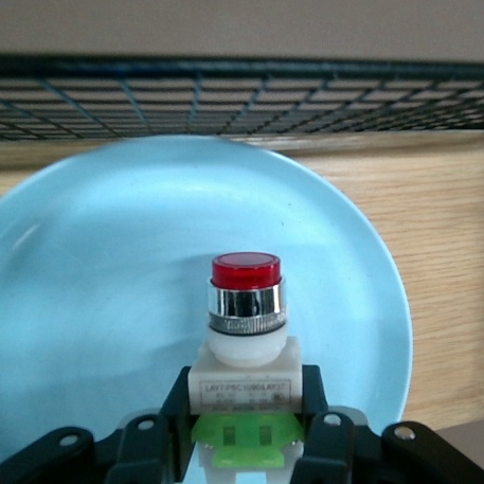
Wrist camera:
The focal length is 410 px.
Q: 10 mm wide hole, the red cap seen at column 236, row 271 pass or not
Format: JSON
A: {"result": false}
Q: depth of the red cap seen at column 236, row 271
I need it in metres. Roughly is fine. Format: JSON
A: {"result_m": 0.13}
